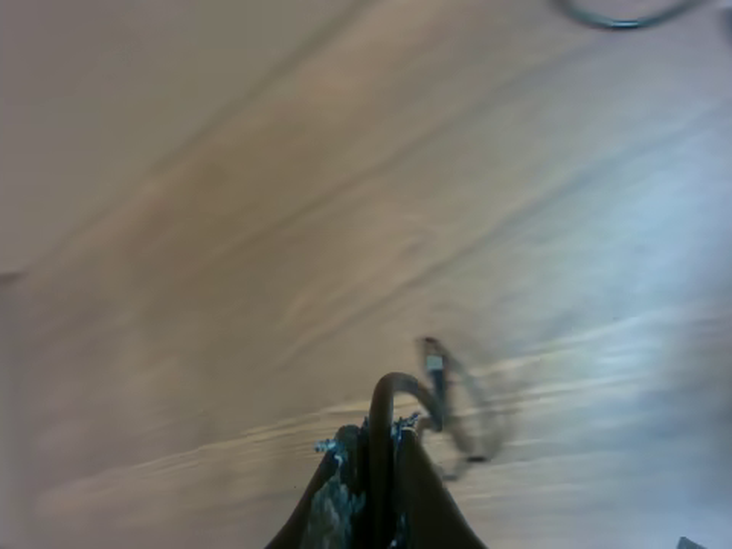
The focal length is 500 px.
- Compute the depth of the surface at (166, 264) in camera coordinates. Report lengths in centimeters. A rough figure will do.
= 68
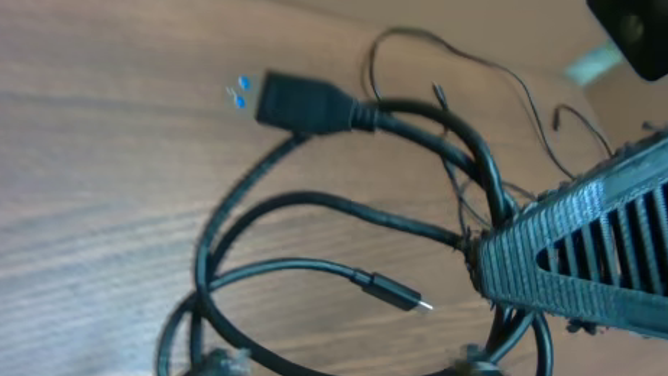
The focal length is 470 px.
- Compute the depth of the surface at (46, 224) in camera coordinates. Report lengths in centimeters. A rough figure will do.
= 32
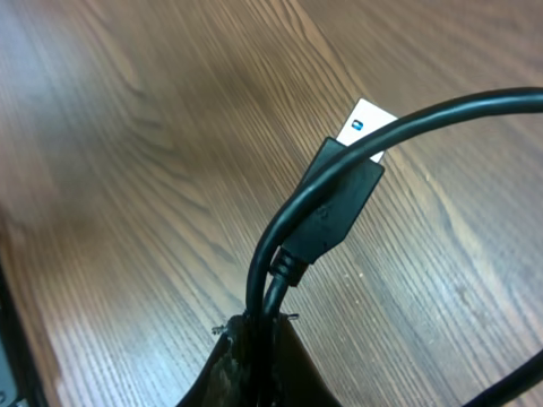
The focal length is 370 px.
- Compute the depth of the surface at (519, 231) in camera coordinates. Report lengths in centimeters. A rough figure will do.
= 26
